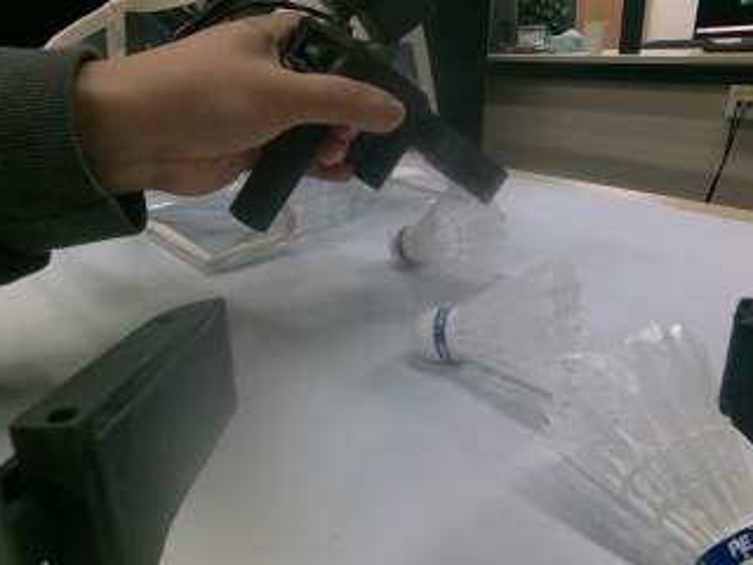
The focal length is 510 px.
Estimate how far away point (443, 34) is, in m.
1.184
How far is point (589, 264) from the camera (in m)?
0.346
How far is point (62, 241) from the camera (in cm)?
22.4
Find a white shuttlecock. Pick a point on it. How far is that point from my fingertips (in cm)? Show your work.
Where the fingertips would meet: at (470, 311), depth ≈ 11.2 cm
White shuttlecock: at (452, 241), depth ≈ 32.7 cm
Forward = object depth - fingertip depth = 32.7 - 11.2 = 21.5 cm
Right of the fingertips ≈ 0.6 cm
Down from the fingertips ≈ -3.2 cm
Distance = sqrt(forward^2 + right^2 + down^2) = sqrt(21.5^2 + 0.6^2 + (-3.2)^2) = 21.7 cm
